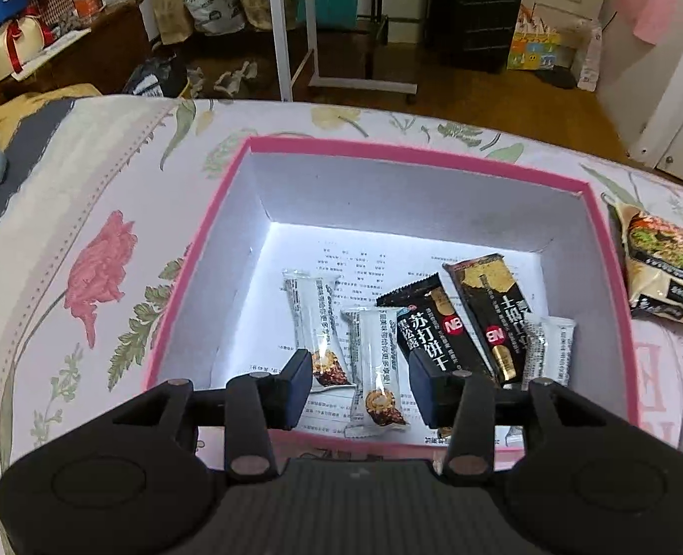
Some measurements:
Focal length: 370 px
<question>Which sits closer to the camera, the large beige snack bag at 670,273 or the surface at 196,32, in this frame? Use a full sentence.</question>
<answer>Out of the large beige snack bag at 670,273 and the surface at 196,32, closest to the camera is the large beige snack bag at 670,273.</answer>
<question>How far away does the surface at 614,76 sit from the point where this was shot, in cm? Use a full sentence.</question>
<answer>The surface at 614,76 sits 107.7 centimeters from the camera.</answer>
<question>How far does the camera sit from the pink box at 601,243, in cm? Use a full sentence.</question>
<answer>The z-distance from the camera to the pink box at 601,243 is 23.0 centimeters.</answer>
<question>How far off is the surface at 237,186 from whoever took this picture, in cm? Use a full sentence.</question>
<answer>The camera sees the surface at 237,186 at a depth of 26.7 centimeters.</answer>
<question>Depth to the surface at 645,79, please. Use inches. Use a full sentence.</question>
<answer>From the lens, the surface at 645,79 is about 34.1 inches away.</answer>
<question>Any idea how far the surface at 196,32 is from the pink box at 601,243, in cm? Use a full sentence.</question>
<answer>The vector from the surface at 196,32 to the pink box at 601,243 has a length of 162.1 centimeters.</answer>
